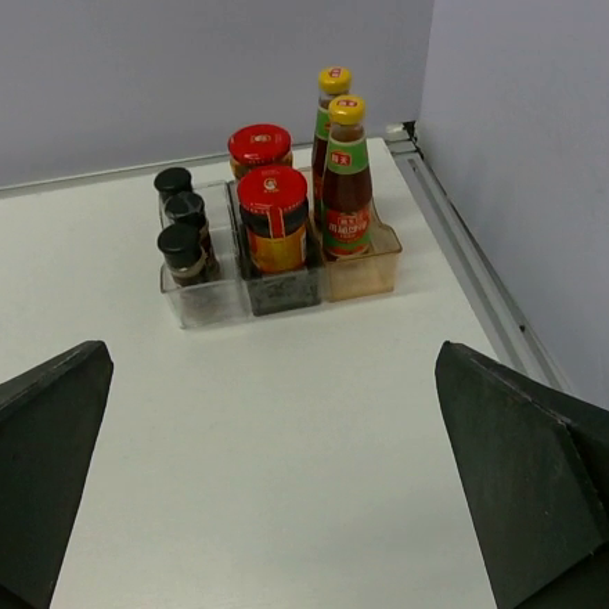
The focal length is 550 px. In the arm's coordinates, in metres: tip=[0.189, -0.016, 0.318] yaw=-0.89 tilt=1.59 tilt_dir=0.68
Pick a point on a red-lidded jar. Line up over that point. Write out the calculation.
Red-lidded jar: at (256, 146)
Where the gripper would land: (313, 606)
Offset right in the image ≈ -0.035 m
Offset up in the image ≈ 0.377 m
Image right, in the arm's axes = (cos(yaw), sin(yaw)) = (cos(-0.89), sin(-0.89)) = (0.629, -0.777)
Image up, in the arm's axes = (-sin(yaw), cos(yaw)) = (0.777, 0.629)
Move = offset right · image right + offset up · image up = -0.035 · (0.629, -0.777) + 0.377 · (0.777, 0.629) = (0.271, 0.264) m
New position = tip + move = (0.189, -0.016) + (0.271, 0.264) = (0.460, 0.248) m
Distance to move = √(0.271² + 0.264²) = 0.378 m
Lined up before moving (within 0.02 m)? 0.378 ≥ 0.02, so no
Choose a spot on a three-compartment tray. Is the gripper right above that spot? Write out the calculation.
Three-compartment tray: at (244, 294)
Where the gripper would land: (313, 606)
Offset right in the image ≈ -0.055 m
Offset up in the image ≈ 0.267 m
Image right, in the arm's axes = (cos(yaw), sin(yaw)) = (cos(-0.89), sin(-0.89)) = (0.629, -0.777)
Image up, in the arm's axes = (-sin(yaw), cos(yaw)) = (0.777, 0.629)
Move = offset right · image right + offset up · image up = -0.055 · (0.629, -0.777) + 0.267 · (0.777, 0.629) = (0.173, 0.211) m
New position = tip + move = (0.189, -0.016) + (0.173, 0.211) = (0.362, 0.195) m
Distance to move = √(0.173² + 0.211²) = 0.273 m
Lined up (within 0.02 m)? 0.273 ≥ 0.02, so no
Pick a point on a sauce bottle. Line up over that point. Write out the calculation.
Sauce bottle: at (346, 215)
Where the gripper would land: (313, 606)
Offset right in the image ≈ 0.051 m
Offset up in the image ≈ 0.329 m
Image right, in the arm's axes = (cos(yaw), sin(yaw)) = (cos(-0.89), sin(-0.89)) = (0.629, -0.777)
Image up, in the arm's axes = (-sin(yaw), cos(yaw)) = (0.777, 0.629)
Move = offset right · image right + offset up · image up = 0.051 · (0.629, -0.777) + 0.329 · (0.777, 0.629) = (0.288, 0.167) m
New position = tip + move = (0.189, -0.016) + (0.288, 0.167) = (0.477, 0.151) m
Distance to move = √(0.288² + 0.167²) = 0.333 m
Lined up before moving (within 0.02 m)? 0.333 ≥ 0.02, so no
